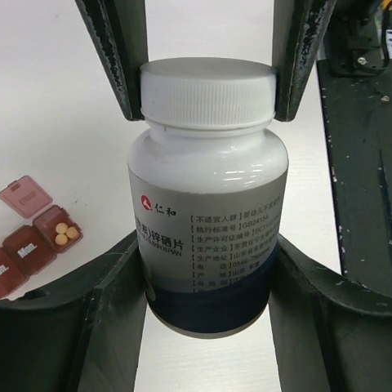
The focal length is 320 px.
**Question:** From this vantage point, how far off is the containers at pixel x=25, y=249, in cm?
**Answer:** The camera is 27.4 cm from the containers at pixel x=25, y=249.

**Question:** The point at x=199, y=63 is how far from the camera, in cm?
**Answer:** Looks like 9.3 cm.

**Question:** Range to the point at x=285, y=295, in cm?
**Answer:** 10.1 cm, roughly.

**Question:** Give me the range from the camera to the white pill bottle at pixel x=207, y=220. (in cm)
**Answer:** Somewhere near 8.5 cm.

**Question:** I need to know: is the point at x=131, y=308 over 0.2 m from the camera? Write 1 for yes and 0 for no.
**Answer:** 0

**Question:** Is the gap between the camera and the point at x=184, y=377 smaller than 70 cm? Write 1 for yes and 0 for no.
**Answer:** 1

